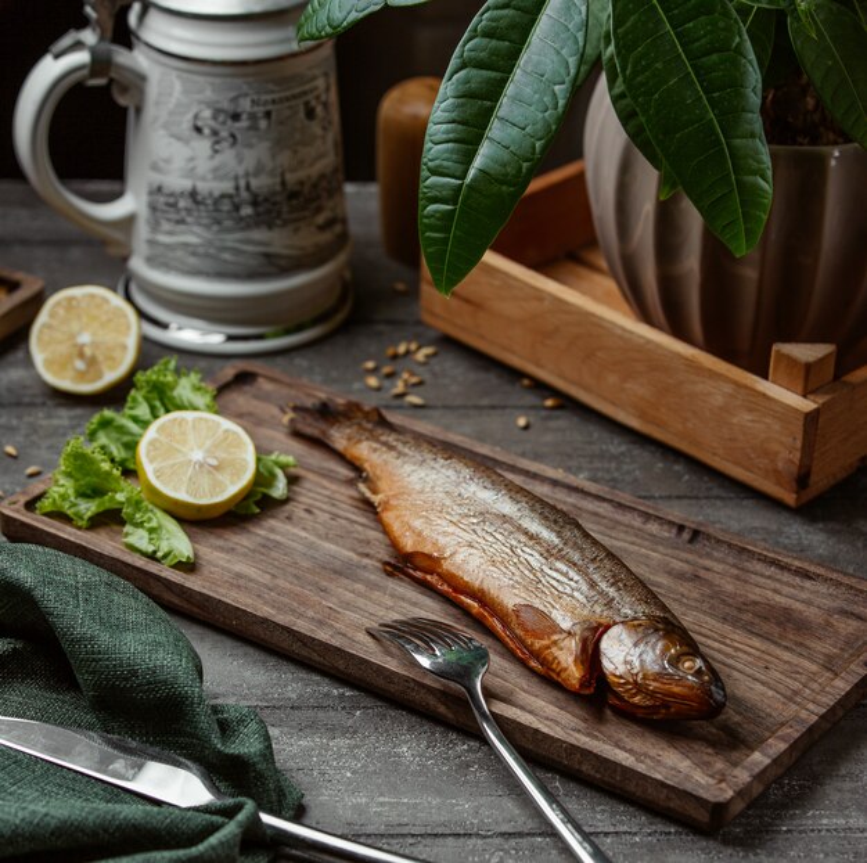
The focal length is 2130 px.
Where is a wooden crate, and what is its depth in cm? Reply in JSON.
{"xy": [650, 366], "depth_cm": 119.4}
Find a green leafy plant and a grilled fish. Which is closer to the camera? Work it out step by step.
Green leafy plant: pixel (117, 455), depth ≈ 115.7 cm
Grilled fish: pixel (520, 571), depth ≈ 103.8 cm
Comparison: 103.8 < 115.7
Closer: grilled fish
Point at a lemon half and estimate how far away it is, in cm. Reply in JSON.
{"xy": [195, 464], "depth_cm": 112.3}
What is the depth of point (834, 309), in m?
1.152
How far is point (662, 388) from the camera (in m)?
1.193
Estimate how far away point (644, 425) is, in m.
1.218
